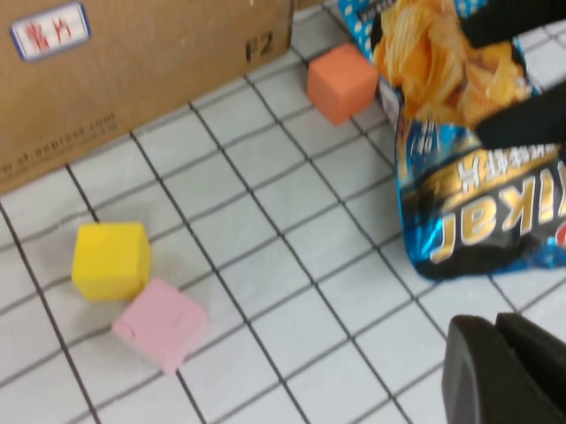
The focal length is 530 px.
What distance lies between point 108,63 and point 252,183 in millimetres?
116

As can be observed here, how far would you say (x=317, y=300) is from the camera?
32.7 centimetres

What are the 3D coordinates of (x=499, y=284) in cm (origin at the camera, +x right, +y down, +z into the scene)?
(13.7, 4.1, 33.5)

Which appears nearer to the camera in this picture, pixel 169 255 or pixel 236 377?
pixel 236 377

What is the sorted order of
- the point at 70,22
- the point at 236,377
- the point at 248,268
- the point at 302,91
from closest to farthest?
1. the point at 70,22
2. the point at 236,377
3. the point at 248,268
4. the point at 302,91

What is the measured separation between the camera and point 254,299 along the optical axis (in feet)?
1.069

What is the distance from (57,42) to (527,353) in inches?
10.69

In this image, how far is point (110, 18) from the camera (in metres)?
0.288

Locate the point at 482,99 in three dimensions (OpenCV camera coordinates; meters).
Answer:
(0.124, -0.074, 0.329)

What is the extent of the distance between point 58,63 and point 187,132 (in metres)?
0.107

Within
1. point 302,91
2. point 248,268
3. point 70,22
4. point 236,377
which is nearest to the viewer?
point 70,22

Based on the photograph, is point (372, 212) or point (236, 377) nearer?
point (236, 377)

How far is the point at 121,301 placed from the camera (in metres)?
0.322

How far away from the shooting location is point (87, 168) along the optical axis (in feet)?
1.195

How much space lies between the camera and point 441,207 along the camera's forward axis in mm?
316

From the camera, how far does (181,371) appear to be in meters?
0.306

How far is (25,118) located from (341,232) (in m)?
0.202

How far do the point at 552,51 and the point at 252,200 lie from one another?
272 millimetres

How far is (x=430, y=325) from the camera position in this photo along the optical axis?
322 mm

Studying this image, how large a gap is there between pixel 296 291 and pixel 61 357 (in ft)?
0.460

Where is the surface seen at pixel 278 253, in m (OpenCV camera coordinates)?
(-0.001, 0.022, 0.340)

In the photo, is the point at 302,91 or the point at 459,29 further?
the point at 302,91

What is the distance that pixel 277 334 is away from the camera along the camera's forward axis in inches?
12.47
